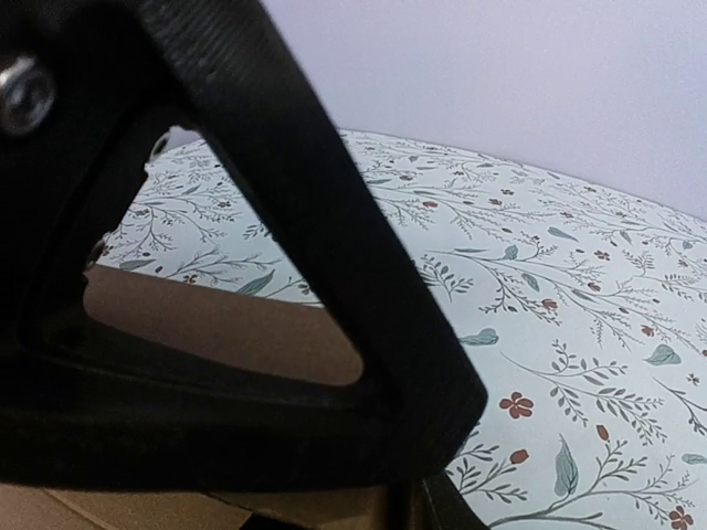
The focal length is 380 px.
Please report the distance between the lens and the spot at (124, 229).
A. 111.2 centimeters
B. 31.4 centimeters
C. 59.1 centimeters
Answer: B
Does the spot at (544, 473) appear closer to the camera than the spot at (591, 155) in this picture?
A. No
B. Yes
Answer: B
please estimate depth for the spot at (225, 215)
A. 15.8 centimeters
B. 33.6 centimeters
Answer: B
